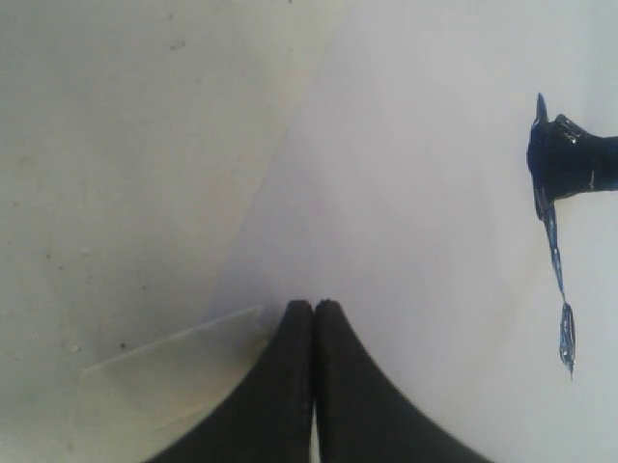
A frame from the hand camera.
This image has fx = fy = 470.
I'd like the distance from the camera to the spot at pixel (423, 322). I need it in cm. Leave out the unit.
14.9

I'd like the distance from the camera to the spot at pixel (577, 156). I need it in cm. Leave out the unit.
18.0

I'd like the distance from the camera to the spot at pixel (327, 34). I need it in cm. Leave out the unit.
12.2

